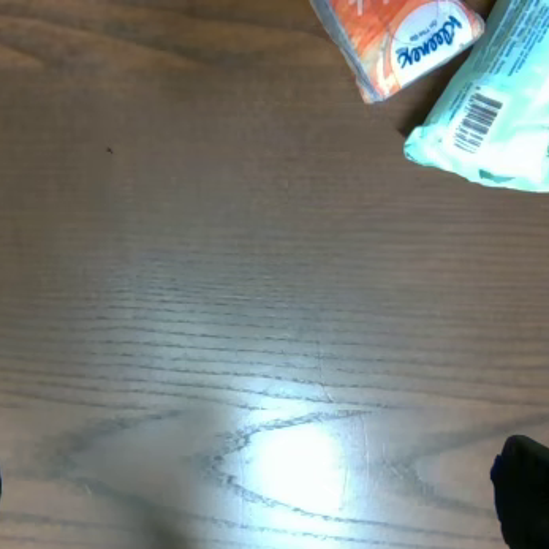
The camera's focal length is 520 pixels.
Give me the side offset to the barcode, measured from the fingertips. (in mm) right 102 millimeters
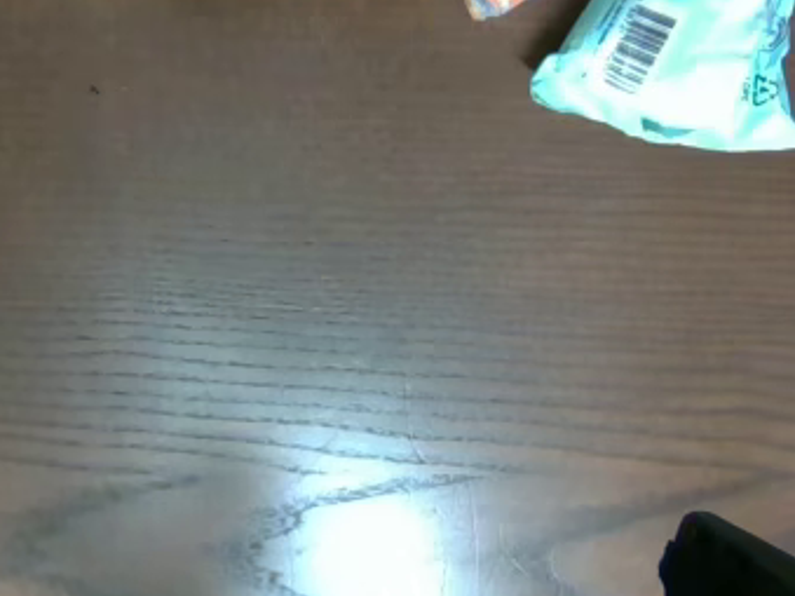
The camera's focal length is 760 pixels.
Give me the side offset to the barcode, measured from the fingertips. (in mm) right 102 millimeters
